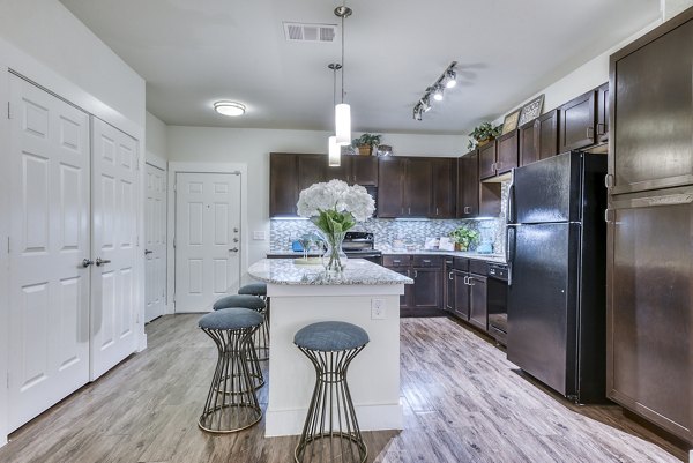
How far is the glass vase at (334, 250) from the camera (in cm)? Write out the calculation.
Edge pixels: (334, 232), (335, 273)
True span ≈ 25.9 cm
Span in pixels = √((335 - 334)² + (273 - 232)²) = 41 px
Focal length ≈ 360 px
Depth = focal length × true span / span in pixels = 360 × 25.9 / 41 = 227.4 cm
